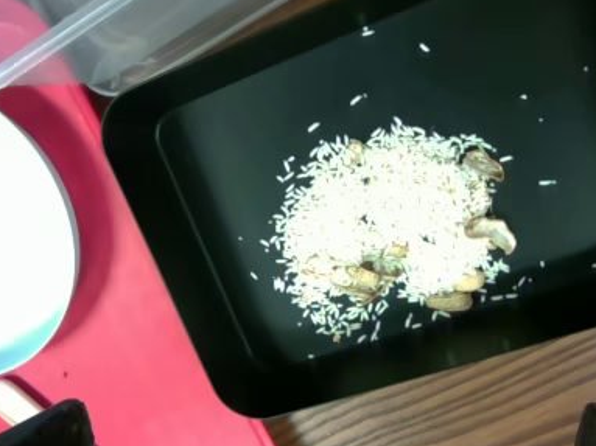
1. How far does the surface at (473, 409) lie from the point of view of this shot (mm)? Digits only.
295
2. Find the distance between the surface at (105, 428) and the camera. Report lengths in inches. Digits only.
13.5
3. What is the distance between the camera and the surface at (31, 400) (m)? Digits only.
0.345
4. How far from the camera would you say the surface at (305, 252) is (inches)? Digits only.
11.4
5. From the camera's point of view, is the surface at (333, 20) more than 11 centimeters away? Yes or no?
Yes
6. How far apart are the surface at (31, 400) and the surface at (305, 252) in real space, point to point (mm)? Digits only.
217
